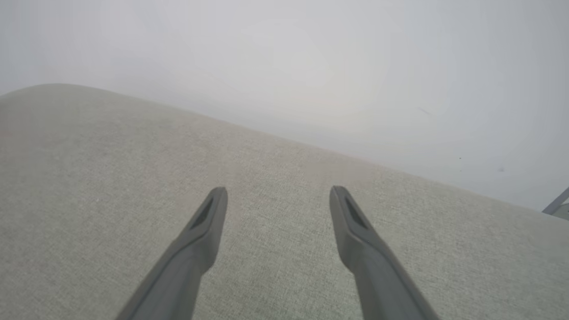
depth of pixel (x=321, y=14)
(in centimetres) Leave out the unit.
36.2

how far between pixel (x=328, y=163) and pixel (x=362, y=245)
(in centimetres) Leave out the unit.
23.8

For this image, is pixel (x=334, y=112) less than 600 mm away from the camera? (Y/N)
Y

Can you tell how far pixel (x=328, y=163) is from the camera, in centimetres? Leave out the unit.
31.4

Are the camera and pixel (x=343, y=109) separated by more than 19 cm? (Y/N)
Y

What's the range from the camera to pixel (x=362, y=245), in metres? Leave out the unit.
0.079

